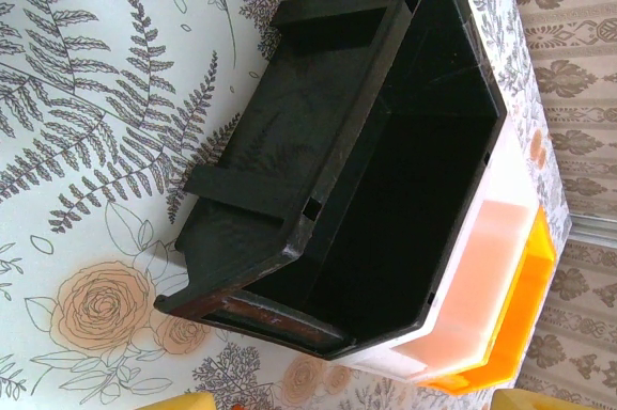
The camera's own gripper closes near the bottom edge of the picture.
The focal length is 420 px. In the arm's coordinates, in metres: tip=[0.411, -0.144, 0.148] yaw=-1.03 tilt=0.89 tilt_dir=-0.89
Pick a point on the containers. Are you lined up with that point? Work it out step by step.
Containers: at (353, 182)
Going straight down, the gripper lands at: (107, 277)
Gap right in the picture ≈ 0.156 m
Gap up in the picture ≈ 0.017 m
Picture right, in the arm's axes = (cos(yaw), sin(yaw)) = (cos(-1.03), sin(-1.03)) = (0.515, -0.857)
Picture up, in the arm's axes = (-sin(yaw), cos(yaw)) = (0.857, 0.515)
Move = gap right × picture right + gap up × picture up = 0.156 × (0.515, -0.857) + 0.017 × (0.857, 0.515) = (0.095, -0.125) m
New position = tip + move = (0.411, -0.144) + (0.095, -0.125) = (0.506, -0.269) m
Distance to move = √(0.095² + (-0.125)²) = 0.157 m
Lined up (within 0.02 m)? 0.157 ≥ 0.02, so no
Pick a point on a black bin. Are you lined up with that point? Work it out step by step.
Black bin: at (268, 160)
Going straight down, the gripper lands at: (107, 277)
Gap right in the picture ≈ 0.056 m
Gap up in the picture ≈ 0.045 m
Picture right, in the arm's axes = (cos(yaw), sin(yaw)) = (cos(-1.03), sin(-1.03)) = (0.515, -0.857)
Picture up, in the arm's axes = (-sin(yaw), cos(yaw)) = (0.857, 0.515)
Move = gap right × picture right + gap up × picture up = 0.056 × (0.515, -0.857) + 0.045 × (0.857, 0.515) = (0.067, -0.025) m
New position = tip + move = (0.411, -0.144) + (0.067, -0.025) = (0.478, -0.169) m
Distance to move = √(0.067² + (-0.025)²) = 0.072 m
Lined up (within 0.02 m)? 0.072 ≥ 0.02, so no
